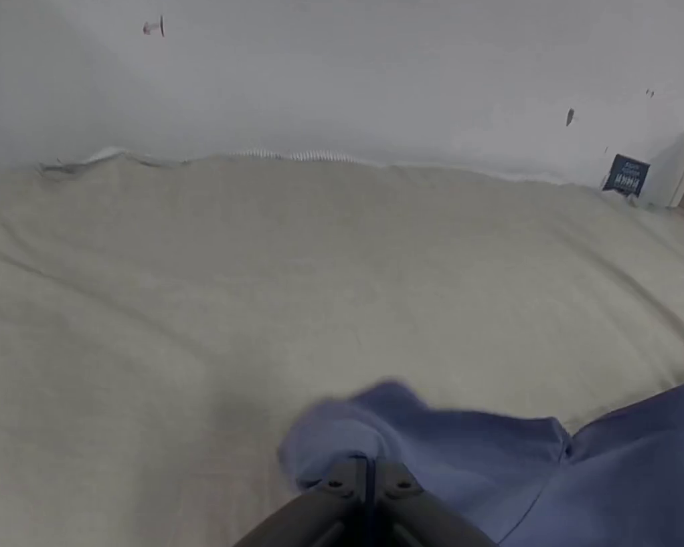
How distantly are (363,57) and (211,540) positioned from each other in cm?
81.2

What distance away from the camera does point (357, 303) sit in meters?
0.382

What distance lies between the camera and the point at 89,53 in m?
0.610

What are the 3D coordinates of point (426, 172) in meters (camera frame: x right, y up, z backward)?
(0.167, 0.206, -0.735)

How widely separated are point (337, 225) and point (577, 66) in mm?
779

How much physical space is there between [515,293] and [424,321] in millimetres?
140

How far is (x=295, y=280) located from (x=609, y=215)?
73.3 cm

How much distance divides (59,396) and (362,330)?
280 mm

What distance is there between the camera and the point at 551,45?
0.708 metres

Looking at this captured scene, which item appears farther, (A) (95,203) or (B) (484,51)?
(B) (484,51)

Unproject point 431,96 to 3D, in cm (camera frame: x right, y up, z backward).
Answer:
(18.9, 39.5, -77.0)

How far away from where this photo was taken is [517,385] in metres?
0.314

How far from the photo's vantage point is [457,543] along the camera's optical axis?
0.061 meters

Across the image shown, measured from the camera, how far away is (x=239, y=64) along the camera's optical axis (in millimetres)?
689

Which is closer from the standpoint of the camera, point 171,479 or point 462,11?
point 171,479

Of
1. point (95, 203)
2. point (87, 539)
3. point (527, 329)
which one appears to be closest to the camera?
point (87, 539)

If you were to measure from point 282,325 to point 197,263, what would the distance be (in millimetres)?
137

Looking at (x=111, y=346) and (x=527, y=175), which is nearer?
(x=111, y=346)

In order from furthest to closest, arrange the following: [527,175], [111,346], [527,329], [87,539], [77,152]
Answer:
[527,175]
[77,152]
[527,329]
[111,346]
[87,539]

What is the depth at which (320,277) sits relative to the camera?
41.2 cm

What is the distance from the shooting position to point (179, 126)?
741 millimetres

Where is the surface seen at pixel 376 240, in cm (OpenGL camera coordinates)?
(4.4, 4.3, -48.8)

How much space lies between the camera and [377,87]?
2.460 feet
